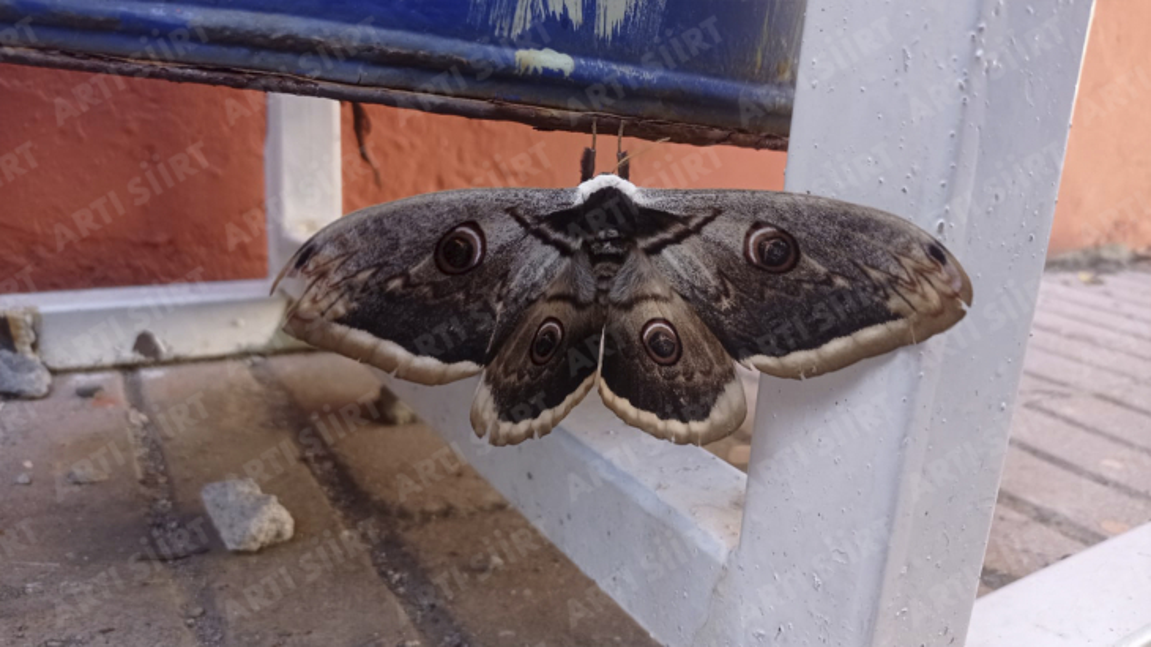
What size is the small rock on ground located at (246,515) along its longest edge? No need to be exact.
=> roughly 3 cm
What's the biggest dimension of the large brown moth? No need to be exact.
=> roughly 14 cm
